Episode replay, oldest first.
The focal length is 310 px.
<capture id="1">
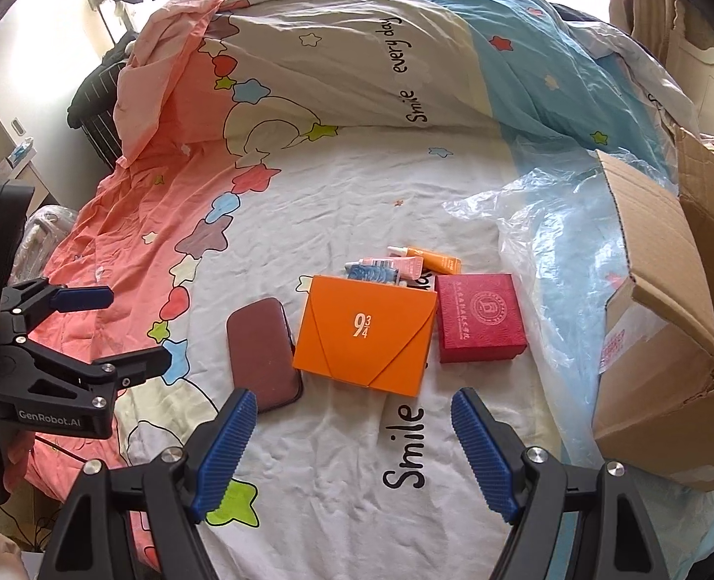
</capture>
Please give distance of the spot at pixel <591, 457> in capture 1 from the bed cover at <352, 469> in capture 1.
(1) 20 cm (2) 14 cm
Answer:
1
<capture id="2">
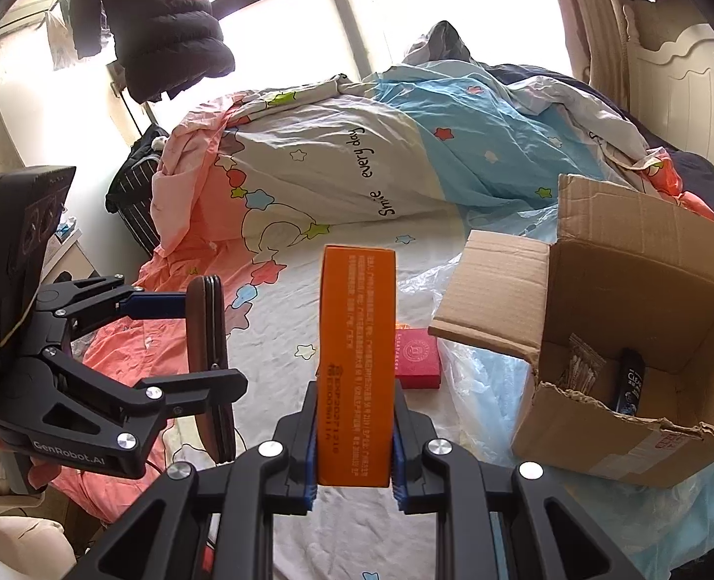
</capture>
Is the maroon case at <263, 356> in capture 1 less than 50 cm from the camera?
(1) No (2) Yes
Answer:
2
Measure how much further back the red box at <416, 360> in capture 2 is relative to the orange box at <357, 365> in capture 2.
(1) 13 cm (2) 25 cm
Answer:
2
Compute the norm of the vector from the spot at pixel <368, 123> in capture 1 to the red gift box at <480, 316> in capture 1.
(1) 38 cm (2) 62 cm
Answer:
1
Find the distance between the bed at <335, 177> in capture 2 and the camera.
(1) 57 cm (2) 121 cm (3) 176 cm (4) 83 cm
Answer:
1
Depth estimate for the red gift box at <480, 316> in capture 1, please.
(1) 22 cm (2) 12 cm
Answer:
1
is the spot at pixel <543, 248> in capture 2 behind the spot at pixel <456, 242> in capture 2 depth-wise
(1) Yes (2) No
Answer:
2
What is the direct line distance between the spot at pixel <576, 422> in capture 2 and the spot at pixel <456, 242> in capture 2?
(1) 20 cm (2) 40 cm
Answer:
2
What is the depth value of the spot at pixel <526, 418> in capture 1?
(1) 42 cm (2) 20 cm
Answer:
2
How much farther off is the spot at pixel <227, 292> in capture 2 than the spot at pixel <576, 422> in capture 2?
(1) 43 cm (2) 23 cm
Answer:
1
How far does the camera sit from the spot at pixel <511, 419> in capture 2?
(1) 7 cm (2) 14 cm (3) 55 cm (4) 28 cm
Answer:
4
